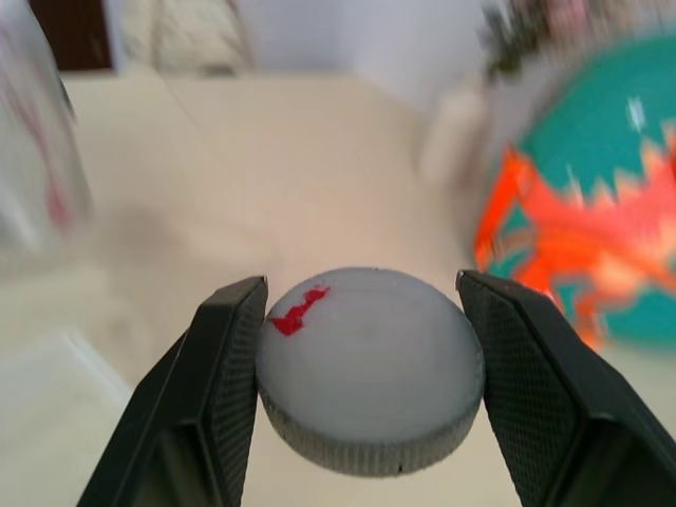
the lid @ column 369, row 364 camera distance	79 mm
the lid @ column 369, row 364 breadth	45 mm
